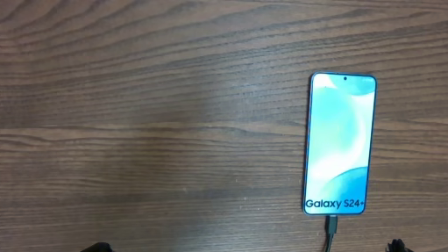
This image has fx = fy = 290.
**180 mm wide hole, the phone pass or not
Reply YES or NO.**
YES

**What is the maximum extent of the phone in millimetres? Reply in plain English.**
The span of the phone along its longest direction is 157 mm.

